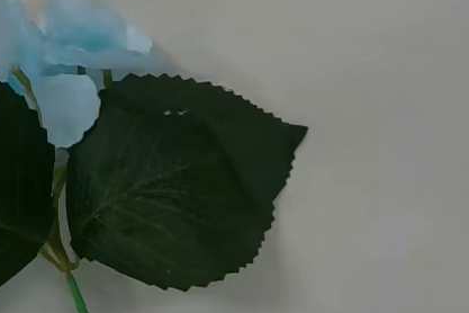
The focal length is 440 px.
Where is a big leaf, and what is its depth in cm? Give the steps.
Position in the image: (140, 190)
Endpoints: (70, 158), (263, 235)
Size in pixels = √((263 − 70)² + (235 − 158)²) = 208 px
Physical size ≈ 8.1 cm
Depth = focal length × physical size ÷ size in pixels = 440 × 8.1 ÷ 208 = 17.1 cm
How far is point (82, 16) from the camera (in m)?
0.173
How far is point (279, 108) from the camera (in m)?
0.198
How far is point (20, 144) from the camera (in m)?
0.157
